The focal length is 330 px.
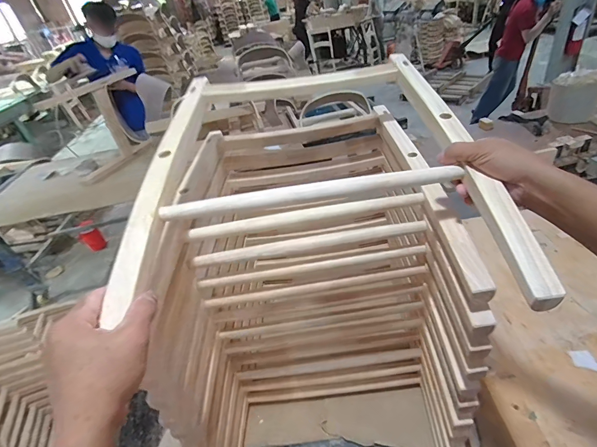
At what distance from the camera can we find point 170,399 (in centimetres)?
47.8

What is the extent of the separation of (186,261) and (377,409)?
0.58 metres

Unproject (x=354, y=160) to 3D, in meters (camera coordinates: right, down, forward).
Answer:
(0.147, -0.162, 0.840)

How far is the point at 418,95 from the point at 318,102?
188.2cm

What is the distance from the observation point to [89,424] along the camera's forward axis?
0.27m

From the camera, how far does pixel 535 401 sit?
23.95 inches

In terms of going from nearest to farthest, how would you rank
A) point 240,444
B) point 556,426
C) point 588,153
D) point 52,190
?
1. point 556,426
2. point 240,444
3. point 588,153
4. point 52,190

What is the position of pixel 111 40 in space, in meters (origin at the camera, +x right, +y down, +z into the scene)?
(-1.224, -1.220, 2.377)

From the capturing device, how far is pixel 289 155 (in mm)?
862

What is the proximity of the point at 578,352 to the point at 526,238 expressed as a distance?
0.55 m

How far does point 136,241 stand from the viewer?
408 mm

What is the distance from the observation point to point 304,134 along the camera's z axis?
83.8cm

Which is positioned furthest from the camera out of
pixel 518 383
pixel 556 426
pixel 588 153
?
pixel 588 153

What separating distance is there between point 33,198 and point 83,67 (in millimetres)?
881

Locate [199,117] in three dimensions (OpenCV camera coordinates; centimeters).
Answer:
(-18.6, -20.5, 66.8)

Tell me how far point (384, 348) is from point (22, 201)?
2425 mm

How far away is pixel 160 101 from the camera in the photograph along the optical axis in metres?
2.23

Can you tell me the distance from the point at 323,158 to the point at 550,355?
69.1 cm

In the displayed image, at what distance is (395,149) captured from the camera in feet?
2.18

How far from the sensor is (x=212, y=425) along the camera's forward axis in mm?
598

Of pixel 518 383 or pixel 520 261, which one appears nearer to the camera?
pixel 520 261

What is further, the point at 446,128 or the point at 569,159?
the point at 569,159

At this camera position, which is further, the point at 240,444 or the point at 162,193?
the point at 240,444
